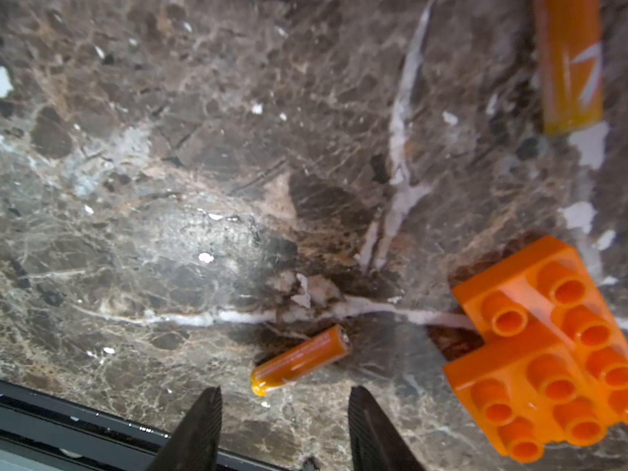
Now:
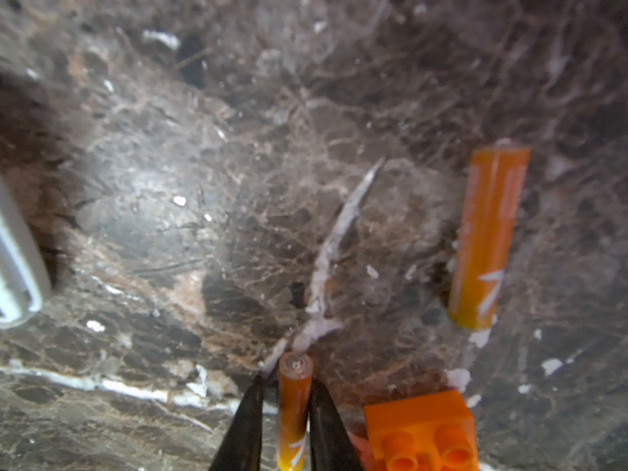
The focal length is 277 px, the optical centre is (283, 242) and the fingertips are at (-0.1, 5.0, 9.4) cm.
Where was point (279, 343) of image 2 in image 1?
[370, 228]
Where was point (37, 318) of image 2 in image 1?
[160, 263]
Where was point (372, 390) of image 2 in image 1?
[479, 256]
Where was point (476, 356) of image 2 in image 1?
[594, 182]
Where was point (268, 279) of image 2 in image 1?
[347, 161]
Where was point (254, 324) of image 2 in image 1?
[342, 214]
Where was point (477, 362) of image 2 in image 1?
[598, 189]
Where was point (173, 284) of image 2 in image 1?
[264, 194]
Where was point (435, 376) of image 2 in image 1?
[550, 219]
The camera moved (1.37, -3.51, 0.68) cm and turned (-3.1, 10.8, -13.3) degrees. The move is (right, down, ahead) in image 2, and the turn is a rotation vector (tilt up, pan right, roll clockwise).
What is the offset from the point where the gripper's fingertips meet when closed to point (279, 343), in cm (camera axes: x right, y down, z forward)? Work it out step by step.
Same point in image 1: (370, 228)
Lens distortion: small
Corrected for the turn = (370, 228) rotated by (3.1, -10.8, 13.3) degrees = (318, 228)
Disparity in y = 228 − 343 = -115 px
Pixels from centre = 228 − 242 = -14 px
Depth = (focal length × move down − pixels from centre × move ahead) / disparity = (277 × (-3.51) − (-14) × 0.68) / (-115) = (-972.27 − (-9.52)) / (-115) = -962.75 / (-115) = 8.4 cm
Right of the camera ≈ -0.1 cm
Down from the camera ≈ 2.8 cm
From the fingertips = (right, down, depth) − fingertips = (-0.1, 2.8, 8.4) − (-0.1, 5.0, 9.4) = (0.0, -2.2, -1.0) cm
Between the fingers? no
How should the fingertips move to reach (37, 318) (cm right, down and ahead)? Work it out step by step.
Same point in image 1: (160, 263)
Lens distortion: small
Corrected for the turn = (160, 263) rotated by (3.1, -10.8, 13.3) degrees = (91, 211)
Disparity in y = 211 − 318 = -107 px
Pixels from centre = 211 − 242 = -31 px
Depth = (focal length × move down − pixels from centre × move ahead) / disparity = (277 × (-3.51) − (-31) × 0.68) / (-107) = (-972.27 − (-21.08)) / (-107) = -951.19 / (-107) = 8.9 cm
Right of the camera = (x − centre x) × depth / focal length = (37 − 283) × 8.9 / 277 = -7.9 cm
Down from the camera = (y − centre y) × depth / focal length = (318 − 242) × 8.9 / 277 = 2.4 cm
From the fingertips = (right, down, depth) − fingertips = (-7.9, 2.4, 8.9) − (-0.1, 5.0, 9.4) = (-7.8, -2.6, -0.5) cm
Between the fingers? no
